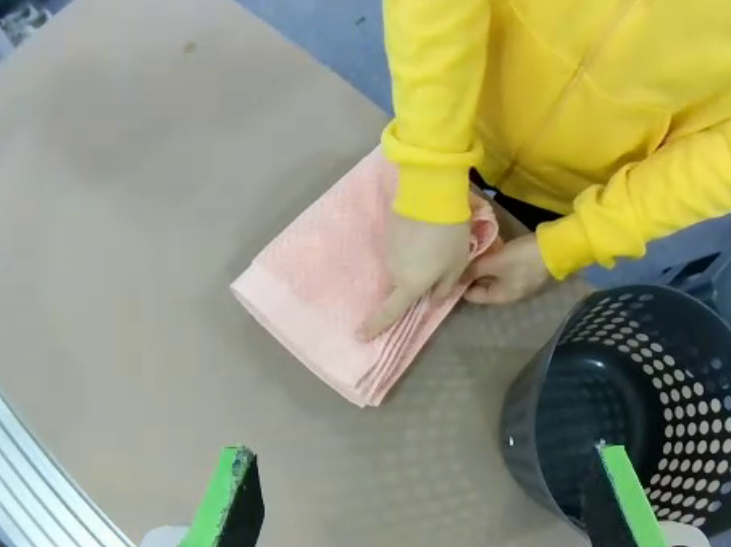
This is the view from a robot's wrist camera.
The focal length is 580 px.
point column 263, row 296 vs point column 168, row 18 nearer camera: Point column 263, row 296
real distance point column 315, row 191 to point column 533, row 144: 268 mm
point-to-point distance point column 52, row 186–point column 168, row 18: 304 mm
